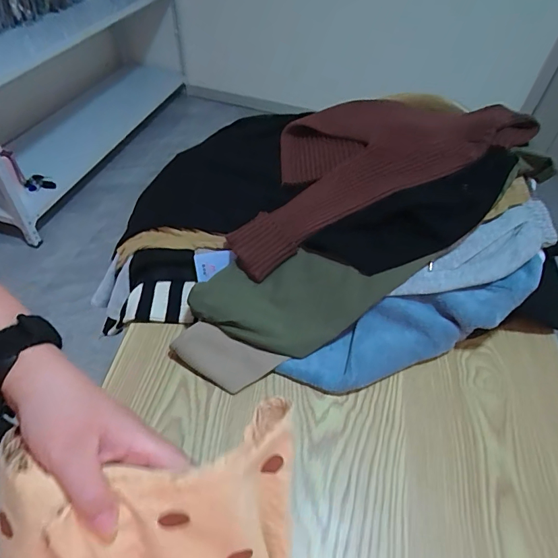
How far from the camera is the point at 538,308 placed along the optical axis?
617 mm

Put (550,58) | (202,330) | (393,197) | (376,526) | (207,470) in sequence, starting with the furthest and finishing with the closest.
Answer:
(550,58) > (393,197) > (202,330) > (376,526) > (207,470)

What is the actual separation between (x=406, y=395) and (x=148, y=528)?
0.345 meters

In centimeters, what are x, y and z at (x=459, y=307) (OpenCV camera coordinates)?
(23.3, 3.7, 53.8)

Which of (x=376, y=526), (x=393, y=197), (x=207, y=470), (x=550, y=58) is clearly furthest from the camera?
(x=550, y=58)

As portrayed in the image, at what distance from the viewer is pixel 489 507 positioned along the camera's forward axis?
1.452 feet

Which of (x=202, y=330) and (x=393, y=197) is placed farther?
(x=393, y=197)

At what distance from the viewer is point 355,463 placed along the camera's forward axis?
1.472 ft

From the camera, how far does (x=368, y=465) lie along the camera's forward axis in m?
0.446

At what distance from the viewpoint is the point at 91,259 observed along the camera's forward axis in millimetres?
1582

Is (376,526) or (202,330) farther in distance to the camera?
(202,330)

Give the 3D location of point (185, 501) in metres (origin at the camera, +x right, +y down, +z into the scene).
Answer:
(-0.057, 0.137, 0.257)

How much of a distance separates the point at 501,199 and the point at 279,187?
309 millimetres

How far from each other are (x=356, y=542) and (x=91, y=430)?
0.947 feet

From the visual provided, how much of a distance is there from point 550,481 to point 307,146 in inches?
20.81

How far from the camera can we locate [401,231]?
556 mm

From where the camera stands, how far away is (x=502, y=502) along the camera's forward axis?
1.466ft

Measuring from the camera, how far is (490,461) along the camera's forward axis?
0.473 m

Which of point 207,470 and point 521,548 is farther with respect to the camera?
point 521,548

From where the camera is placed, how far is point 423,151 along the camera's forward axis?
60.4cm

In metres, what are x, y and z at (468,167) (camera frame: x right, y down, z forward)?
(0.270, -0.158, 0.592)

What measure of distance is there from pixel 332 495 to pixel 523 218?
0.445 meters

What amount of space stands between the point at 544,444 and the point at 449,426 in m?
0.119
